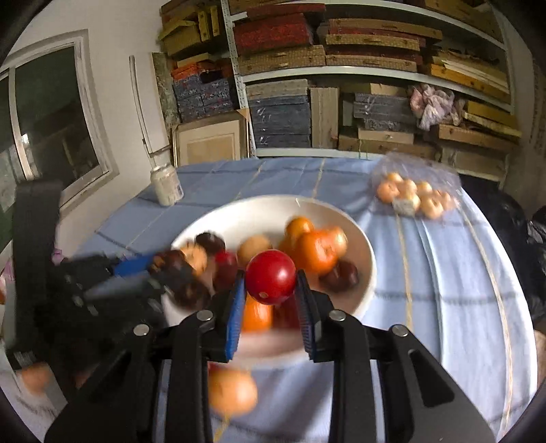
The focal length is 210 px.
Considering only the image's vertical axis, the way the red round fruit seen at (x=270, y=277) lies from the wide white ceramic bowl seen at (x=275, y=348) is up.
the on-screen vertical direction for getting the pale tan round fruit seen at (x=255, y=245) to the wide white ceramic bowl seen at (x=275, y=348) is down
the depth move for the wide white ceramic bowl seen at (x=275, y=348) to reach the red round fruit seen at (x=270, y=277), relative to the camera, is closer
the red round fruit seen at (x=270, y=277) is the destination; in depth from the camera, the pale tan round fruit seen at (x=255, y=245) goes closer
